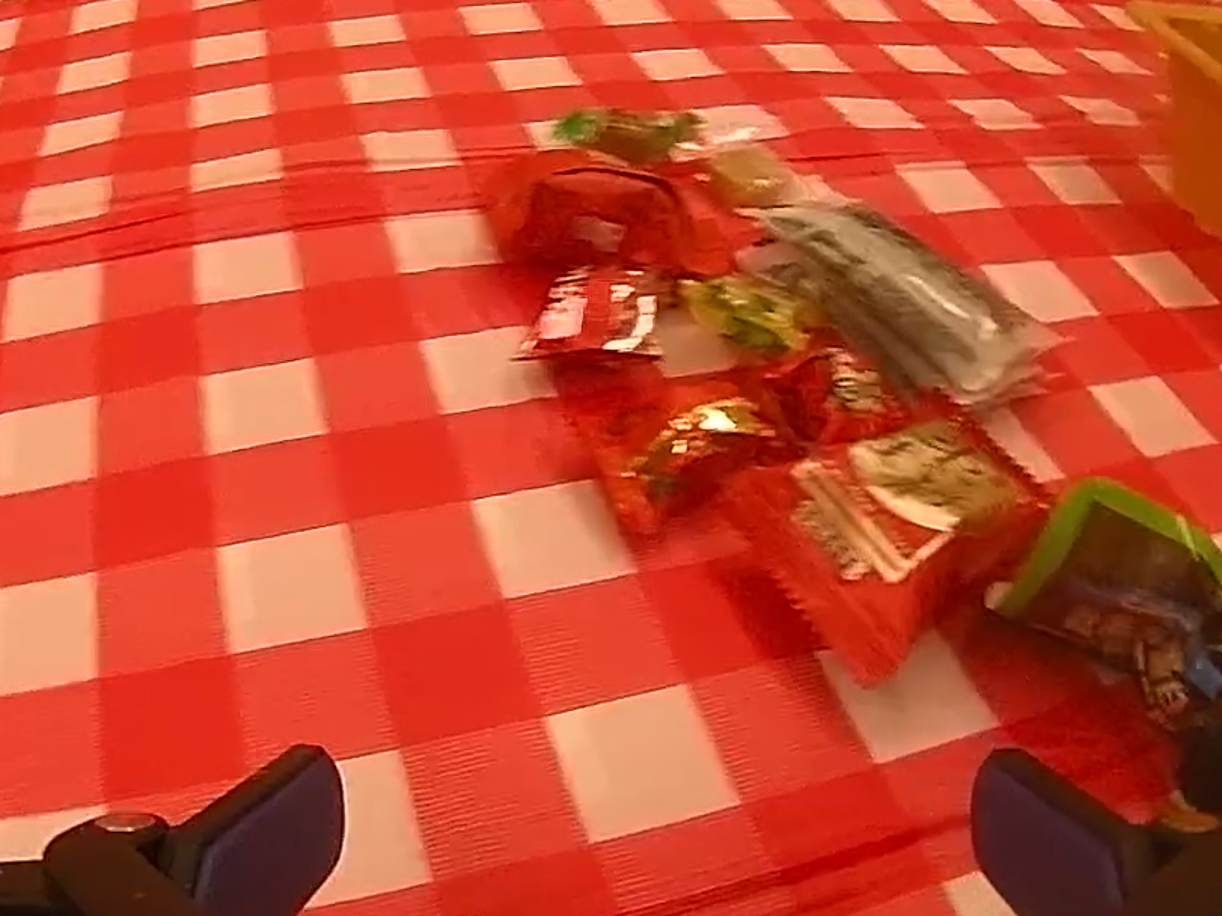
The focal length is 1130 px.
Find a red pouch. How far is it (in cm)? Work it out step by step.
Pixel: (879, 532)
Edges: (832, 448), (962, 600)
Size in pixels = sqrt((962 - 832)**2 + (600 - 448)**2) = 200 px
Physical size ~ 4.0 cm
Distance = focal length * physical size / size in pixels = 1130 * 4.0 / 200 = 22.6 cm
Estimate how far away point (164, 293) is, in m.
0.276
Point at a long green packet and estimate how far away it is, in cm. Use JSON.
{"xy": [1121, 579], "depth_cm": 19.4}
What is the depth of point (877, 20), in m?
0.462
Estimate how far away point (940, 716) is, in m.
0.209
